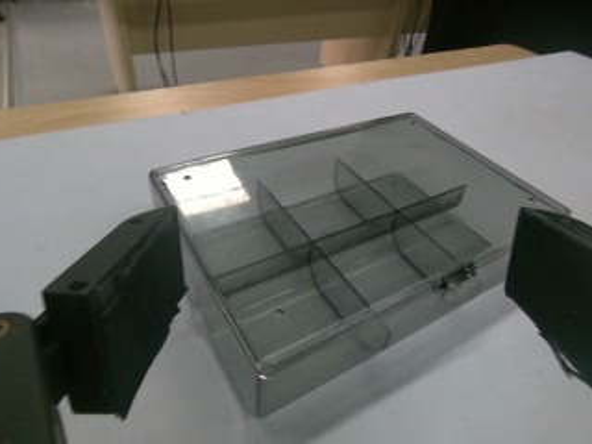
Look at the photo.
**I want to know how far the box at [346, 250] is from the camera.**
9.3 in

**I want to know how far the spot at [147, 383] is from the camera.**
6.7 in

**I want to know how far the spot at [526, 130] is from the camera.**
15.2 in

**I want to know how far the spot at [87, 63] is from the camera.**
84.1 in

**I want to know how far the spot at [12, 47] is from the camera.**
88.1 in

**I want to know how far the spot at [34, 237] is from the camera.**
9.0 in

